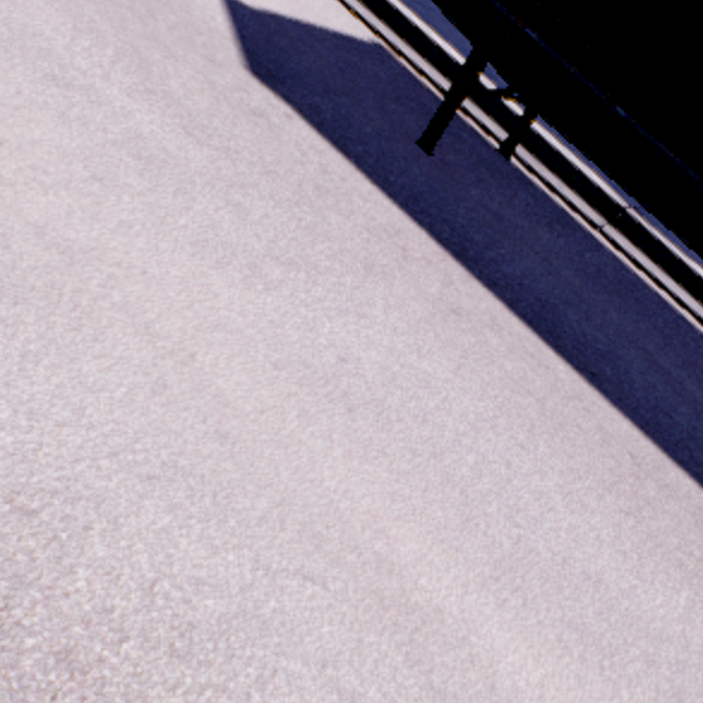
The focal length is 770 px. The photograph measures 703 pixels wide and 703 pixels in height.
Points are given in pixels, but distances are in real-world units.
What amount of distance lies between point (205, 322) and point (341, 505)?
3.03 feet

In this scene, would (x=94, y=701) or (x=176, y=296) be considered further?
(x=176, y=296)

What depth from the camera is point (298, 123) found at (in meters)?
5.30

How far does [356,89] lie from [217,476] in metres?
4.77

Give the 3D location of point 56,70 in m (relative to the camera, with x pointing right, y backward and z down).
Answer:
(-1.31, -4.12, -1.28)

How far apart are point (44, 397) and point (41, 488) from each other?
0.35 m

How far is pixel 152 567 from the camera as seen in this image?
7.12 ft

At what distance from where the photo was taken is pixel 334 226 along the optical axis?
4389 millimetres

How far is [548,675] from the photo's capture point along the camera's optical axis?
2493 mm

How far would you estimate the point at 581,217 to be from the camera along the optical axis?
751 centimetres

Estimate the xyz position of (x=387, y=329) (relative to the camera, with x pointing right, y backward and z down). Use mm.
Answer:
(202, -3807, -95)

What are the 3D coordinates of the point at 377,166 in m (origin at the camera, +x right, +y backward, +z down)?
(0.23, -5.48, -1.24)

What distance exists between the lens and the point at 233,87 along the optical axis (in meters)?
5.17

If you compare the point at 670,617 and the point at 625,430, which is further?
the point at 625,430

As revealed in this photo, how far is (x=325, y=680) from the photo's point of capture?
2111mm

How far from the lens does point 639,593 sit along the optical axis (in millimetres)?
3117

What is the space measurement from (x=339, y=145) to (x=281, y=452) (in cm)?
314

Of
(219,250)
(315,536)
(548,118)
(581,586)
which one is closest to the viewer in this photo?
(315,536)

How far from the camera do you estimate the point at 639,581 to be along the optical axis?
10.5 ft

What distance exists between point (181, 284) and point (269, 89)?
266 cm

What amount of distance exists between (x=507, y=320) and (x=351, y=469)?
2113 millimetres

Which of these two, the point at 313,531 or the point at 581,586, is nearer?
the point at 313,531

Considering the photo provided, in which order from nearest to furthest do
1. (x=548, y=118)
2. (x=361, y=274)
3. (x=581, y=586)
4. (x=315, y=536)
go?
(x=315, y=536) < (x=581, y=586) < (x=361, y=274) < (x=548, y=118)
